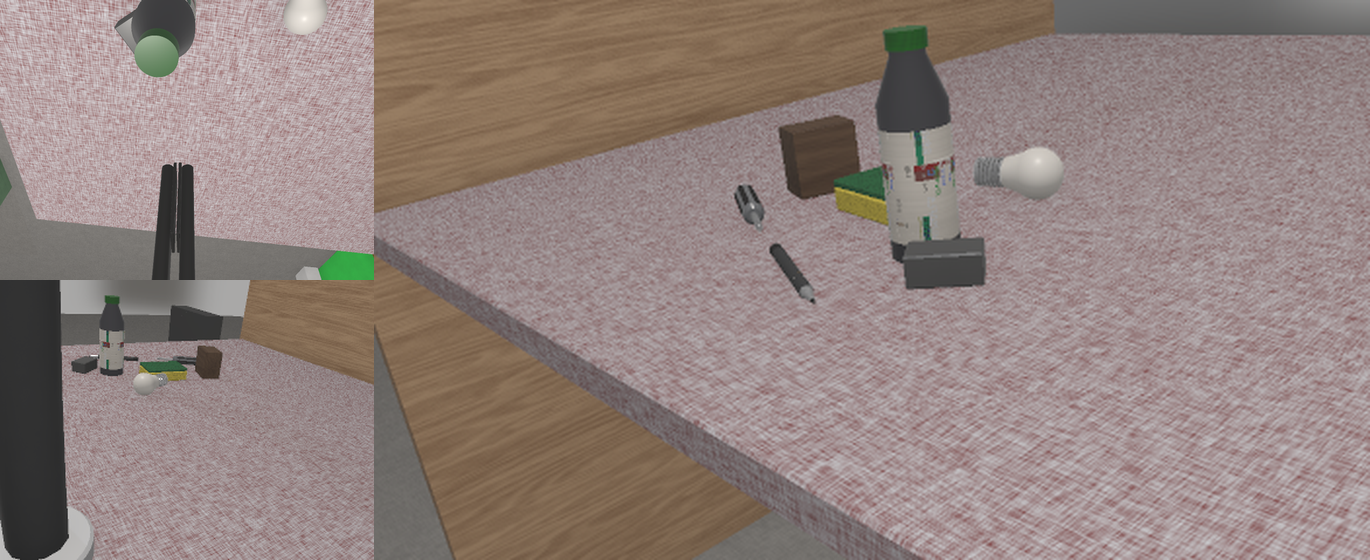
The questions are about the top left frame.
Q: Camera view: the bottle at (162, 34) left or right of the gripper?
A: Left
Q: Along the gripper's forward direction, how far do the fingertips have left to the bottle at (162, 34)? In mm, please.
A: 84 millimetres
